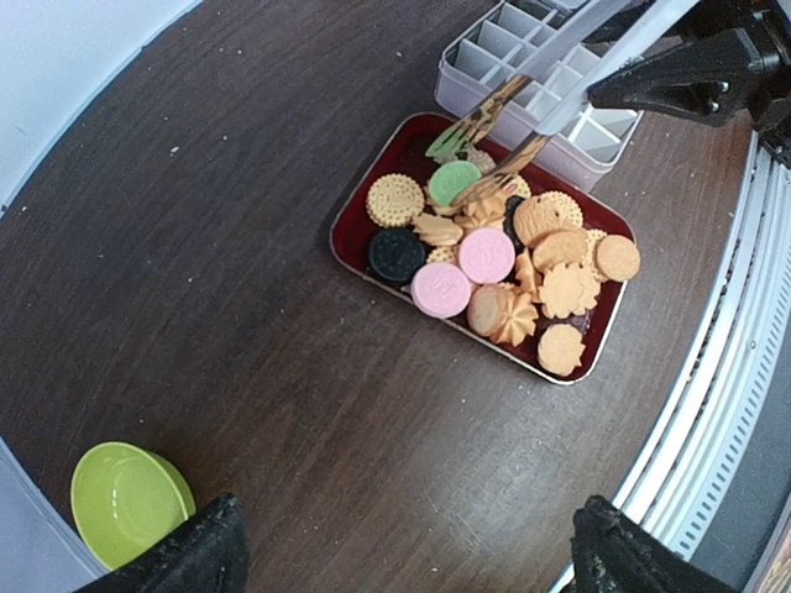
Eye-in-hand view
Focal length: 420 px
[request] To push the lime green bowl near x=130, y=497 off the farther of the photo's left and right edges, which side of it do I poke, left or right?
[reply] left
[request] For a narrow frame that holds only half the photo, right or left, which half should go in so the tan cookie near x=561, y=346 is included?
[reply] right
